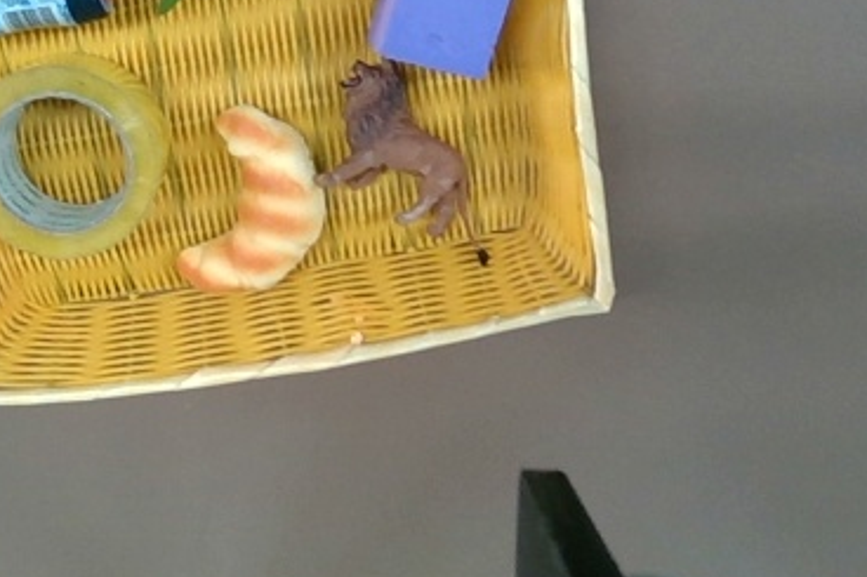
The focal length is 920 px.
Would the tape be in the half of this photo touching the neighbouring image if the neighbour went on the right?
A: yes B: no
B
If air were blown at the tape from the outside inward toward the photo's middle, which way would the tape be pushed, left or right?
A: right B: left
A
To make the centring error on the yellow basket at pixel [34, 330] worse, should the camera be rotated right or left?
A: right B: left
A
